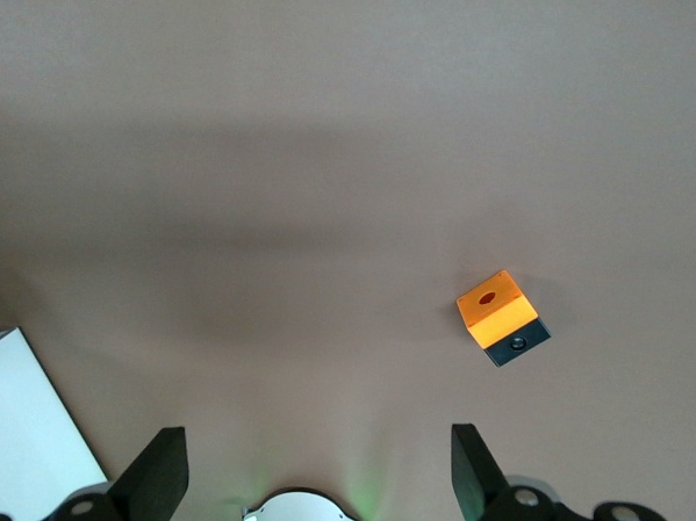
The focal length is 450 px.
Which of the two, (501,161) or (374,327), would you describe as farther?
(374,327)

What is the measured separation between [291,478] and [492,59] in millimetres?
641

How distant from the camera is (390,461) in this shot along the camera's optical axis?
67.2cm

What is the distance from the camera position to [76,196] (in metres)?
0.54

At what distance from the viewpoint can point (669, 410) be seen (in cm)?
61.8

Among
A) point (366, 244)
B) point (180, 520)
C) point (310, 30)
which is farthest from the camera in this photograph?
point (180, 520)

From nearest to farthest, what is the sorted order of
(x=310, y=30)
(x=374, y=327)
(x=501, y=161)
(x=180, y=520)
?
(x=310, y=30), (x=501, y=161), (x=374, y=327), (x=180, y=520)

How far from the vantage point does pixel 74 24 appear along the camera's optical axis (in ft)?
1.55

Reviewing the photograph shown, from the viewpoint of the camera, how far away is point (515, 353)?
0.51 m

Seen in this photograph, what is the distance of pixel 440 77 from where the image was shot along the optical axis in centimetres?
47.6

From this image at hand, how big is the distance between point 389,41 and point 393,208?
0.18m

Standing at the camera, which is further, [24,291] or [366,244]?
[24,291]

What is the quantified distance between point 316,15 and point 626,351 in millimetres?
560

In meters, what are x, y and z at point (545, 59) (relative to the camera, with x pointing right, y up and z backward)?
(0.205, 0.208, -0.465)

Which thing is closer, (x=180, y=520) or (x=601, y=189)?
(x=601, y=189)

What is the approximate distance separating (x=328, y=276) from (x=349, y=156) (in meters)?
0.15

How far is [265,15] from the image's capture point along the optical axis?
1.514ft

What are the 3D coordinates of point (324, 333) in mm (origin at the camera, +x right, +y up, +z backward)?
(-31, -97, -595)

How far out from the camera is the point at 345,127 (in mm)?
498

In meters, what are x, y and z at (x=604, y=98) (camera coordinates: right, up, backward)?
(0.273, 0.173, -0.476)

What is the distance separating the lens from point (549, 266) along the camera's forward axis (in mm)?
549

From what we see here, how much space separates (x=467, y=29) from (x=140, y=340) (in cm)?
55.4

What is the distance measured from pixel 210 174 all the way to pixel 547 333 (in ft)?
1.39
